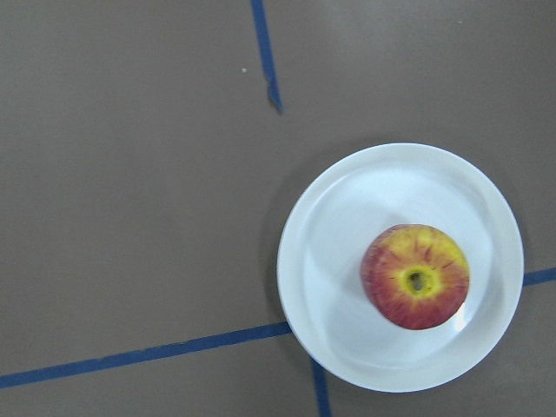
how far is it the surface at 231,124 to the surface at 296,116 Approximately 53 millimetres
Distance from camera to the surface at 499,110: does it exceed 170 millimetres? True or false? True
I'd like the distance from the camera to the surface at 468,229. Approximately 319 millimetres
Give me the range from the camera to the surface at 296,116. Approximately 327 millimetres
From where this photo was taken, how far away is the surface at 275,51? Approximately 329 millimetres
